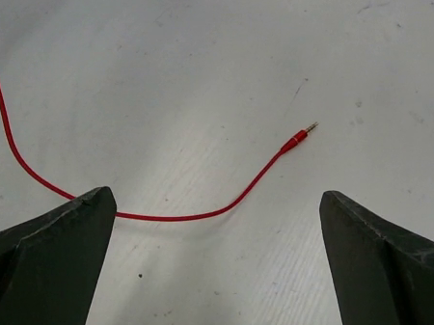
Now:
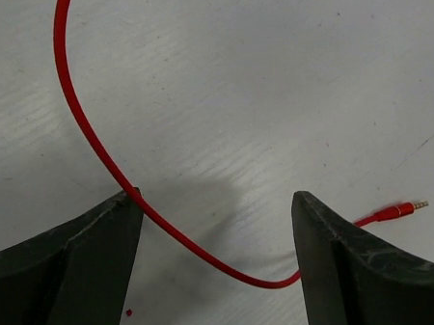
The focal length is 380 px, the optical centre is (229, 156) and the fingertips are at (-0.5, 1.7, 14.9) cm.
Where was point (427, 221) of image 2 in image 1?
[329, 135]
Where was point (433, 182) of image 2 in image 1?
[319, 109]
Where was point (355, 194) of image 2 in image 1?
[259, 146]
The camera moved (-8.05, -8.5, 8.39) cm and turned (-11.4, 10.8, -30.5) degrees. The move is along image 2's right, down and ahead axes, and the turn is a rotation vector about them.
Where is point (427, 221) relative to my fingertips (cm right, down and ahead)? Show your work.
Same point in image 1: (329, 135)
Lens distortion: small
With the camera's turn undone = (329, 135) rotated by (11.4, -10.8, 30.5) degrees = (276, 98)
Parallax in x = 276 - 427 = -151 px
Pixels from centre = 276 - 229 = 47 px
Depth = (focal length · move right - pixels from centre · move ahead) / parallax = (380 · (-8.05) - 47 · 8.39) / (-151) = (-3059 - 394.33) / (-151) = -3453.33 / (-151) = 22.9 cm
Right of the camera ≈ 12.1 cm
Down from the camera ≈ 4.0 cm
From the fingertips = (right, down, depth) - fingertips = (12.1, 4.0, 22.9) - (-0.5, 1.7, 14.9) = (12.6, 2.3, 8.0) cm
Is that point where the fingertips would close? no
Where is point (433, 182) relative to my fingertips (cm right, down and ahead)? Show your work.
Same point in image 1: (319, 109)
Lens distortion: small
With the camera's turn undone = (319, 109) rotated by (11.4, -10.8, 30.5) degrees = (282, 70)
Parallax in x = 282 - 433 = -151 px
Pixels from centre = 282 - 229 = 53 px
Depth = (focal length · move right - pixels from centre · move ahead) / parallax = (380 · (-8.05) - 53 · 8.39) / (-151) = (-3059 - 444.67) / (-151) = -3503.67 / (-151) = 23.2 cm
Right of the camera = (x - centre x) · depth / focal length = (433 - 229) · 23.2 / 380 = 12.5 cm
Down from the camera = (y - centre y) · depth / focal length = (182 - 156) · 23.2 / 380 = 1.6 cm
From the fingertips = (right, down, depth) - fingertips = (12.5, 1.6, 23.2) - (-0.5, 1.7, 14.9) = (13.0, -0.1, 8.3) cm
Is that point where the fingertips would close? no
